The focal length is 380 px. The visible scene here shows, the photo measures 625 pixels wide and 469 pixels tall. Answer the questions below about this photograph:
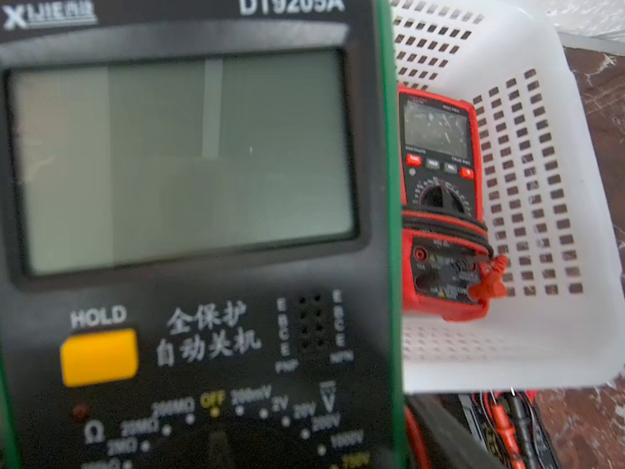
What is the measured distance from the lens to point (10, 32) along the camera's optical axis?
0.048 m

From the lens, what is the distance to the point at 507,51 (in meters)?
0.341

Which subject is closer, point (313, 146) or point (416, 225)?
point (313, 146)

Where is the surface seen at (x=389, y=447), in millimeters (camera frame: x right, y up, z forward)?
(13, -37, 79)

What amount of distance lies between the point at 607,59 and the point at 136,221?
2.097 ft

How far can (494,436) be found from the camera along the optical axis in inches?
12.74

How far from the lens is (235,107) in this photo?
62 mm

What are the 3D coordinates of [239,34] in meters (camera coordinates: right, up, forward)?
(-0.012, 0.031, 0.060)

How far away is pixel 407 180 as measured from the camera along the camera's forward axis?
0.308 metres

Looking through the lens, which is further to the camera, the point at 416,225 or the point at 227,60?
the point at 416,225

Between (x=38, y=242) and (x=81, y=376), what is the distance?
0.022 meters

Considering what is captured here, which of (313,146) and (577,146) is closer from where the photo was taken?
(313,146)

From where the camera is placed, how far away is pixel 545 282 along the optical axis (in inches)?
12.42

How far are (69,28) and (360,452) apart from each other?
0.282ft

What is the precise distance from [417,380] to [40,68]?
0.218m

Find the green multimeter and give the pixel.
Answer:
(176, 159)

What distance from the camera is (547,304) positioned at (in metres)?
0.311

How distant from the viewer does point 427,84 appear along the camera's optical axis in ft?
1.234
